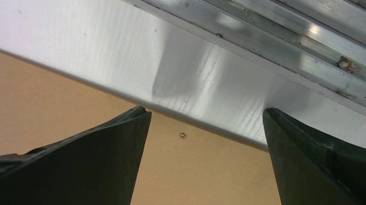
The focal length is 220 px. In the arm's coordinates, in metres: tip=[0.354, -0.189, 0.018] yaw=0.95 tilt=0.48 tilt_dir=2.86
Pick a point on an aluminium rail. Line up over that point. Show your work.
Aluminium rail: at (310, 24)
Where the gripper would land: (207, 103)
Offset right in the picture ≈ 0.063 m
Offset up in the picture ≈ 0.057 m
Picture right, in the arm's axes = (cos(yaw), sin(yaw)) = (cos(0.95), sin(0.95)) = (0.582, 0.813)
Picture up, in the arm's axes = (-sin(yaw), cos(yaw)) = (-0.813, 0.582)
Move = offset right × picture right + offset up × picture up = 0.063 × (0.582, 0.813) + 0.057 × (-0.813, 0.582) = (-0.010, 0.084) m
Goal = tip + move = (0.354, -0.189) + (-0.010, 0.084) = (0.344, -0.105) m
Length of the move = √((-0.010)² + 0.084²) = 0.085 m
Already lined up (within 0.02 m)? 0.085 ≥ 0.02, so no
